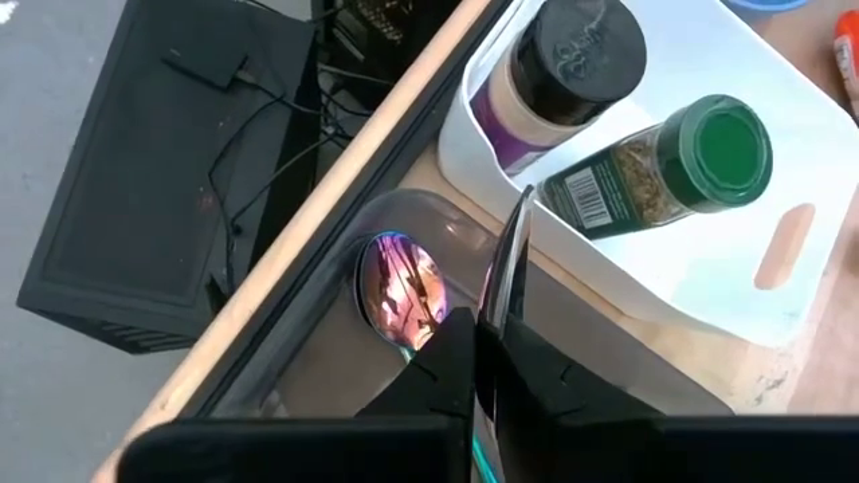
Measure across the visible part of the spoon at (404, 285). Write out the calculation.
Real span ≈ 4.5 cm
Endpoints: (368, 321), (432, 259)
Span in pixels = √((432 - 368)² + (321 - 259)²) = 89 px
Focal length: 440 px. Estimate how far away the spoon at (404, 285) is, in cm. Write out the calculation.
Distance from the camera = focal length · real span / span in pixels = 440 · 4.5 / 89 = 22.2 cm
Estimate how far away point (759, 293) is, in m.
0.222
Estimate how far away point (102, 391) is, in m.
0.898
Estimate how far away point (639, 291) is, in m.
0.220
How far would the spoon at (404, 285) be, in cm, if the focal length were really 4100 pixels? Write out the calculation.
Distance from the camera = focal length · real span / span in pixels = 4100 · 4.5 / 89 = 207.3 cm
